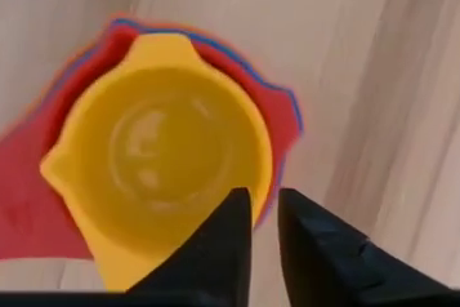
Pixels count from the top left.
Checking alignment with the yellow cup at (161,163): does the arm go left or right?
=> Going by the photo, left.
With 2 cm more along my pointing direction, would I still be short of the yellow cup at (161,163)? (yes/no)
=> yes
